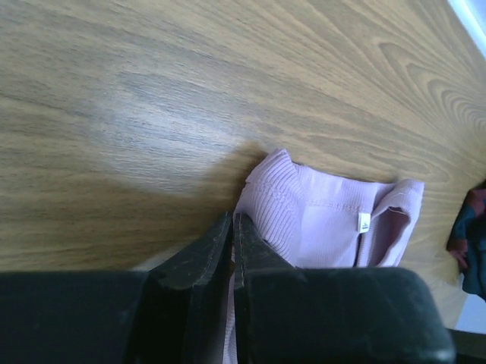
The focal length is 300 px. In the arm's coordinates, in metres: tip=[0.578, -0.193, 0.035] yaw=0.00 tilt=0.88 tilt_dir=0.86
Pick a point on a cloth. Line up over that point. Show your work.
Cloth: at (309, 195)
Where the gripper would land: (233, 218)
Error right in the image ≈ 0.063 m
Error up in the image ≈ -0.001 m
Image right, in the arm's axes = (cos(yaw), sin(yaw)) = (cos(0.00), sin(0.00)) = (1.000, 0.000)
Image up, in the arm's axes = (-sin(yaw), cos(yaw)) = (0.000, 1.000)
Move = error right × image right + error up × image up = 0.063 × (1.000, 0.000) + (-0.001) × (0.000, 1.000) = (0.063, -0.001) m
Goal = tip + move = (0.578, -0.193) + (0.063, -0.001) = (0.641, -0.194) m
Distance to move = √(0.063² + (-0.001)²) = 0.063 m
Lined up before moving (within 0.02 m)? 0.063 ≥ 0.02, so no
